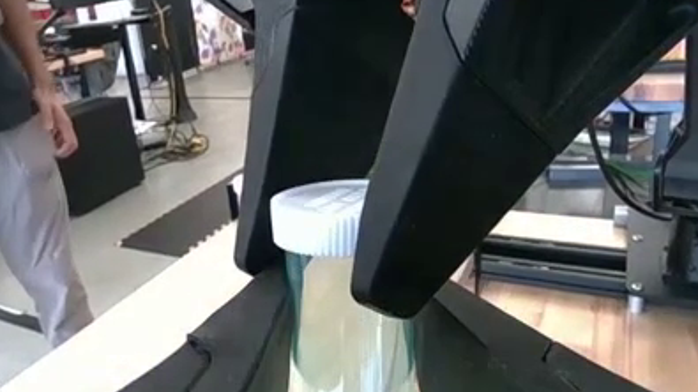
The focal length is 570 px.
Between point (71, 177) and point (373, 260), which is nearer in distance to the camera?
point (373, 260)

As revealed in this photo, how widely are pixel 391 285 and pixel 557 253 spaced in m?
0.59

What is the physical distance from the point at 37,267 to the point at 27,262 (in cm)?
2.7

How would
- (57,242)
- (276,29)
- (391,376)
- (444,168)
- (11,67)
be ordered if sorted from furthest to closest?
1. (57,242)
2. (11,67)
3. (276,29)
4. (391,376)
5. (444,168)

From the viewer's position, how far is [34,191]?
3.821 ft

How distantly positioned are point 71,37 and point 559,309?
3979 mm

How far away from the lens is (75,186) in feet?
10.08

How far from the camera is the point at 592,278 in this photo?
58.9 cm

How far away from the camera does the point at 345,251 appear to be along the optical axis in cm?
9.4

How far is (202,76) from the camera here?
19.280ft

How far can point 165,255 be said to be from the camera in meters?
2.62

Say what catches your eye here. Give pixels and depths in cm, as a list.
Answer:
- pale green bottle (349, 389): 10.2 cm

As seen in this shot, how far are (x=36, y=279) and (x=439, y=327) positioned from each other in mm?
1411

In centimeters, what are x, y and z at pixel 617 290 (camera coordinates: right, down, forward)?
(26.2, 9.3, 57.9)

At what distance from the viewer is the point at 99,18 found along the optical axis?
4.25 metres

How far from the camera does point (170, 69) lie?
451.6 cm

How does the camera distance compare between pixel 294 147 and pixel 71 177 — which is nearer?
pixel 294 147

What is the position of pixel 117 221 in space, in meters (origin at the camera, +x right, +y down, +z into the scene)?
(-1.273, 0.140, 3.052)
